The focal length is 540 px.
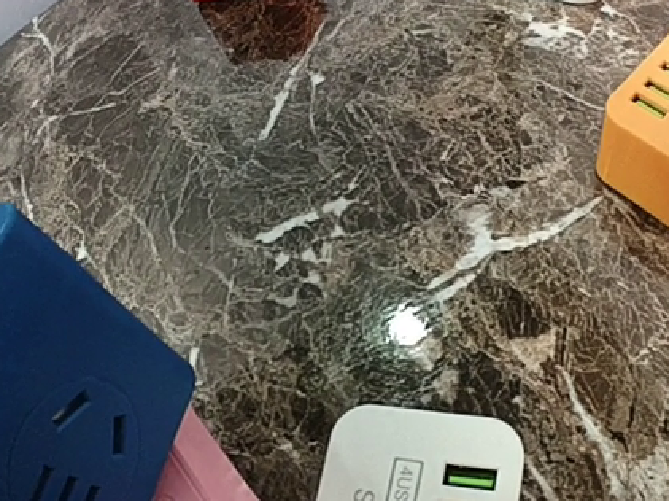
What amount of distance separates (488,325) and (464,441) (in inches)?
2.10

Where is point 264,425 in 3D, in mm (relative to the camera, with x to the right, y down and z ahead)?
(-23, 57, 170)

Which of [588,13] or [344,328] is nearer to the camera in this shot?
[344,328]

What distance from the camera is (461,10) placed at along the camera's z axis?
9.80 inches

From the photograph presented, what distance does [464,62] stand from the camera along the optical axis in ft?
0.75

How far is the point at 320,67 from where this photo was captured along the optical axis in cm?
25.5

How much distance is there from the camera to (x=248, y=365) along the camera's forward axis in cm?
18.4

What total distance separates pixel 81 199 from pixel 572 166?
0.23 meters

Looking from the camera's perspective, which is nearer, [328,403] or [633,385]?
[633,385]

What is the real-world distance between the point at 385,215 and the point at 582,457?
108mm

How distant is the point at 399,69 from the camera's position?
0.24m

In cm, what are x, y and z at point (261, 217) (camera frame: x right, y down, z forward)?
(-2.9, -1.3, 21.6)

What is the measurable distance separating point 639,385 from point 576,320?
1.13 inches

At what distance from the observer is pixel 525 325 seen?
0.16 m

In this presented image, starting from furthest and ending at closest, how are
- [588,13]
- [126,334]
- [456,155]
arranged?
[588,13] → [456,155] → [126,334]

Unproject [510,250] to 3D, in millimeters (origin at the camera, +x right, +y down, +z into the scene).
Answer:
(59, -1, 176)

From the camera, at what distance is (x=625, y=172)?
0.16m

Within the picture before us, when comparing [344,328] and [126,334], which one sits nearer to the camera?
[126,334]

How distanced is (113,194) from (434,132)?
0.16 metres

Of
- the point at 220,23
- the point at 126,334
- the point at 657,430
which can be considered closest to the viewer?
the point at 126,334

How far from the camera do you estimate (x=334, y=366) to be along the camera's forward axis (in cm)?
17.4

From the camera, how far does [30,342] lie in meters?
0.07

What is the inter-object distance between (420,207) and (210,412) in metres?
0.10
